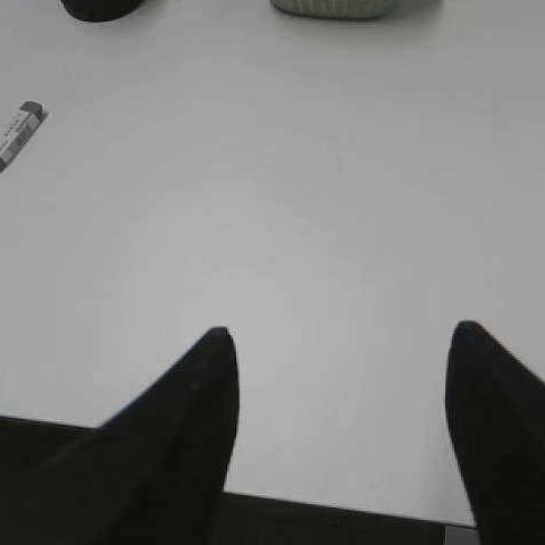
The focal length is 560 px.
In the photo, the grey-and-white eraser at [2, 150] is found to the left of the gripper.
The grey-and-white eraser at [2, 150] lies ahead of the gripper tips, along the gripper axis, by 32.1 centimetres.
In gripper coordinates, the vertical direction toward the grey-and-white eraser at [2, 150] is down.
